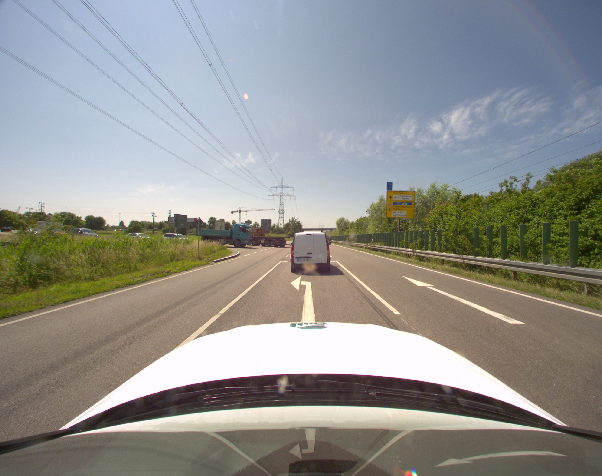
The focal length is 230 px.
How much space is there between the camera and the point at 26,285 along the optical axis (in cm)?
671

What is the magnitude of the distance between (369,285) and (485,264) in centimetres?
503

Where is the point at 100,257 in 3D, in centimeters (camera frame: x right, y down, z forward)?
(-896, 92, 986)

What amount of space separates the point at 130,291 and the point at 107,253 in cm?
444

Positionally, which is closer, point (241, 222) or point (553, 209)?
point (553, 209)

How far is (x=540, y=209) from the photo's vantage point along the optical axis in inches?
364

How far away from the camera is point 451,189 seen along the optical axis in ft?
69.4

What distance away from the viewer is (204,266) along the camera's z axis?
40.5 feet

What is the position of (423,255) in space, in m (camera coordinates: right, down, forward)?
(6.78, 1.04, 12.86)

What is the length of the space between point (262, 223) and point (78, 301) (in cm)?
4574

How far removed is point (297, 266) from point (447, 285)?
5.35 meters

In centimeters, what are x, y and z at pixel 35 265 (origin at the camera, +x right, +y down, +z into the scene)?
(-906, 96, 756)

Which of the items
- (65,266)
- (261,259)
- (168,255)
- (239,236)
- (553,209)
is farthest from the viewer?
(239,236)

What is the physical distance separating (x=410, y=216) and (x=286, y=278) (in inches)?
638

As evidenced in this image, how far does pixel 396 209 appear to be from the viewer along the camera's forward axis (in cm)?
2063

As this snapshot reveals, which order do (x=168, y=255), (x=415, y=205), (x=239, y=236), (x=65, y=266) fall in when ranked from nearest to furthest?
(x=65, y=266), (x=168, y=255), (x=415, y=205), (x=239, y=236)

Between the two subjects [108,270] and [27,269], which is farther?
[108,270]

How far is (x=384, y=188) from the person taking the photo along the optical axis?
20.5 metres

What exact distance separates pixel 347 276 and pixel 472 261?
5.19 metres

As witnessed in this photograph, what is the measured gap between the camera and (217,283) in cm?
771

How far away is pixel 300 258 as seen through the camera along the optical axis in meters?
9.45

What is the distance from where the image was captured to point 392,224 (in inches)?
1005
